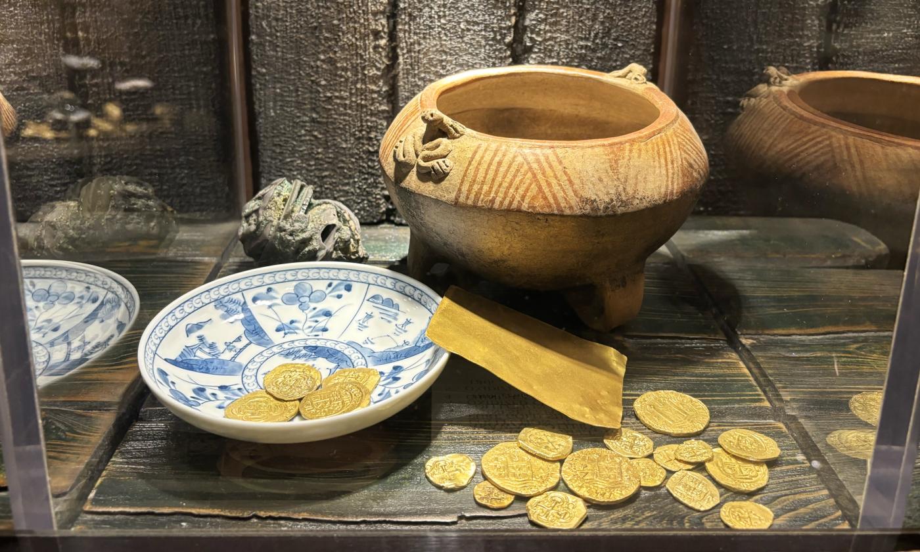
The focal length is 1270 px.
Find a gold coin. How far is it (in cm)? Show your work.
Location: (600, 476)
Endpoints: (562, 466), (639, 485)
Apparent size = √((639 - 562)² + (485 - 466)²) = 79 px
Real size ≈ 3.8 cm
Depth = focal length × real size / apparent size = 1270 × 3.8 / 79 = 61.1 cm
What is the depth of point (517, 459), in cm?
62.8
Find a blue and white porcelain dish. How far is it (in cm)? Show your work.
Location: (292, 331)
Endpoints: (140, 361), (427, 326)
Apparent size = √((427 - 140)² + (361 - 326)²) = 289 px
Real size ≈ 16.0 cm
Depth = focal length × real size / apparent size = 1270 × 16.0 / 289 = 70.3 cm
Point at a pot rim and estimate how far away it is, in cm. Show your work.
Location: (577, 73)
Endpoints: (422, 91), (678, 112)
Apparent size = √((678 - 422)² + (112 - 91)²) = 257 px
Real size ≈ 14.7 cm
Depth = focal length × real size / apparent size = 1270 × 14.7 / 257 = 72.6 cm
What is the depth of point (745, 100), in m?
0.695
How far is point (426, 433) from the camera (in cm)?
64.9
